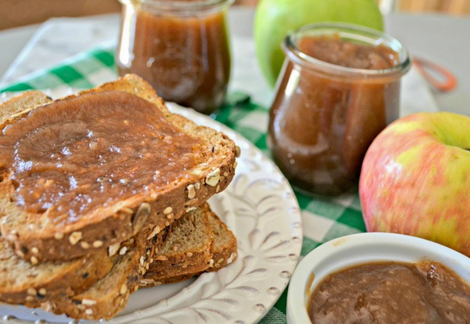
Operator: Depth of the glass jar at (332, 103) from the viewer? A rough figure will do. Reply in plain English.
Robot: It's roughly 15 inches from the lens.
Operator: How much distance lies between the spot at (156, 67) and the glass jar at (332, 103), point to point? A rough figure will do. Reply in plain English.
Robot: Roughly 4 inches in a straight line.
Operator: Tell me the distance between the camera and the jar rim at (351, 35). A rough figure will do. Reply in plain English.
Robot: It's 17 inches away.
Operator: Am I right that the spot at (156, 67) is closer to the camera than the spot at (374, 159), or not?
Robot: no
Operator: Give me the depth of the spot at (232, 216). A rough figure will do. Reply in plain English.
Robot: The depth is 15 inches.
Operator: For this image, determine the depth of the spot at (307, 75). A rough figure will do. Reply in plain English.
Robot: It's about 15 inches away.
